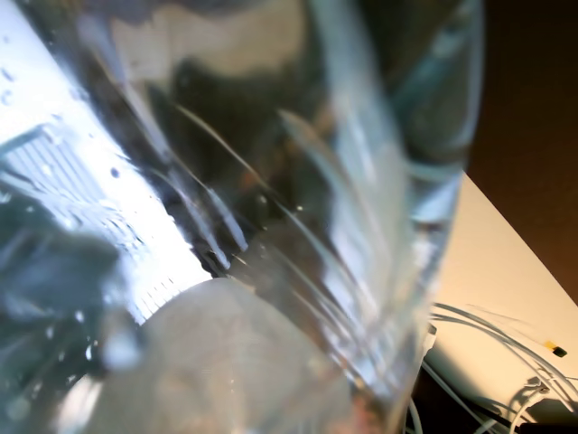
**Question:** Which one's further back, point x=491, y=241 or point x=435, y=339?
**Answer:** point x=435, y=339

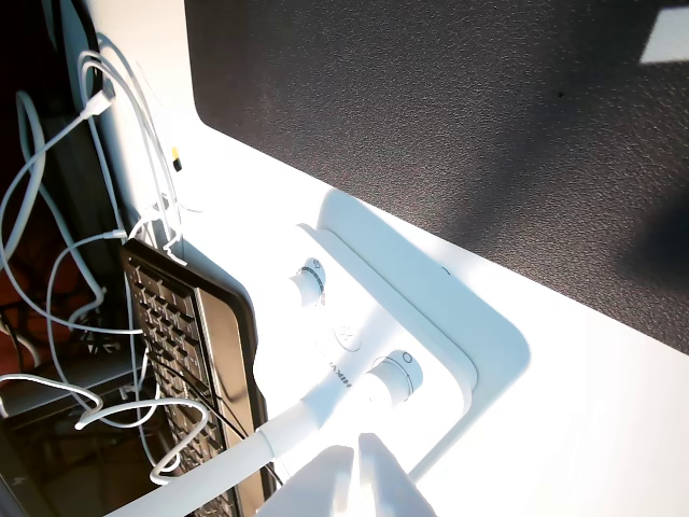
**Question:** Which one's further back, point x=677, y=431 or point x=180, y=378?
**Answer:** point x=180, y=378

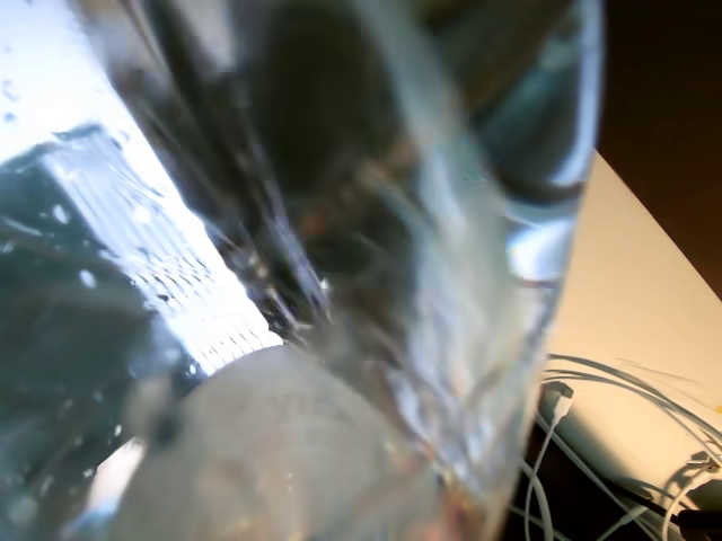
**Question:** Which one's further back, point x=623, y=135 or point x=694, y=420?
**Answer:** point x=694, y=420

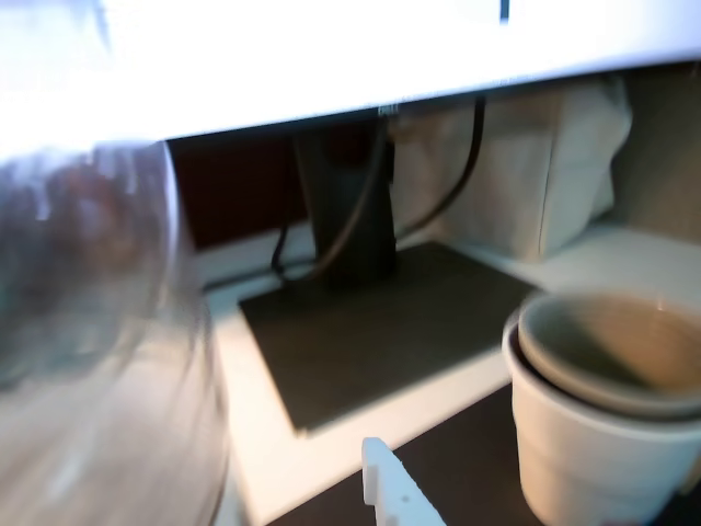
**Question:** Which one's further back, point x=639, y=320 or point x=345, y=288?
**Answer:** point x=345, y=288

